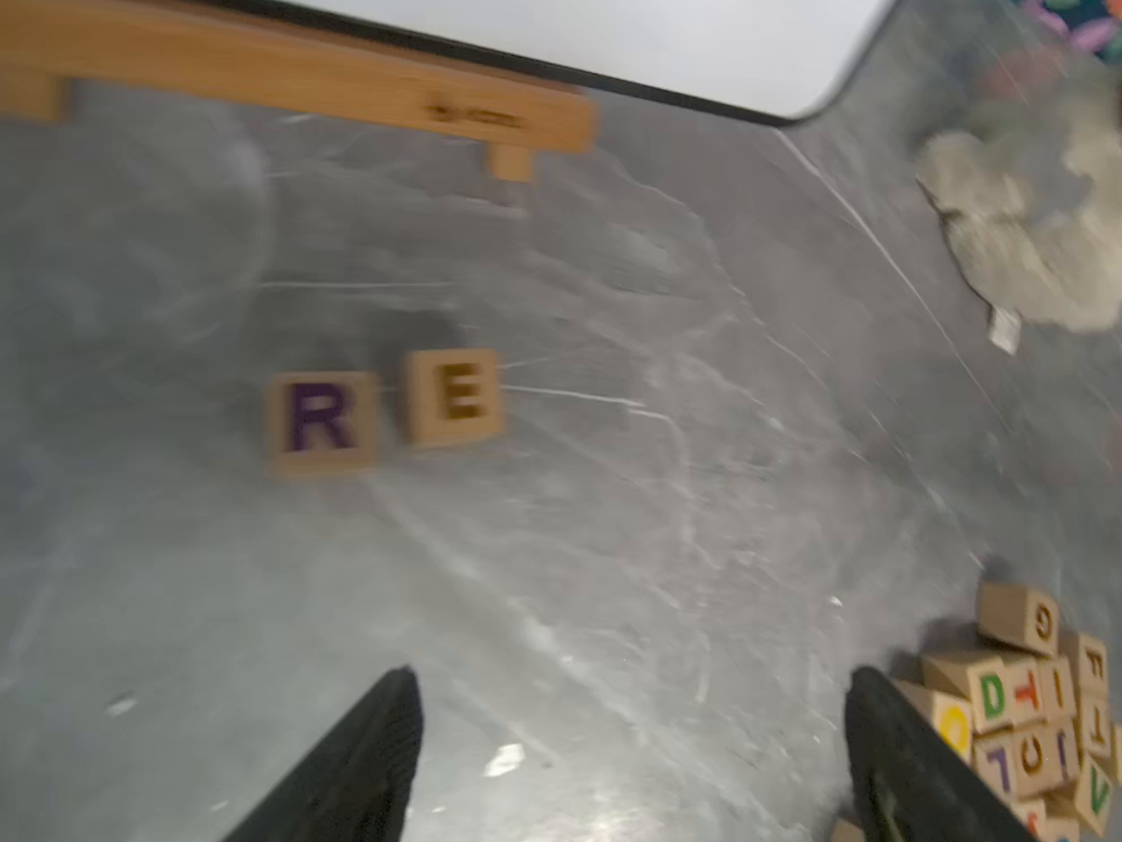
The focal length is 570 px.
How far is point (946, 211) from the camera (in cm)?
40.4
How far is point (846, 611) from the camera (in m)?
0.30
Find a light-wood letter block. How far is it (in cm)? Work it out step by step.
Location: (458, 407)
Opposite edges: (408, 400), (501, 394)
Span in pixels = sqrt((501 - 408)**2 + (400 - 394)**2) = 93 px
Actual span ~ 3.0 cm
Depth = focal length * actual span / span in pixels = 570 * 3.0 / 93 = 18.4 cm
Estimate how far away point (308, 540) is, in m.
0.20
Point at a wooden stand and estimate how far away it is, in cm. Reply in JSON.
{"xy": [38, 28], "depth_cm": 14.3}
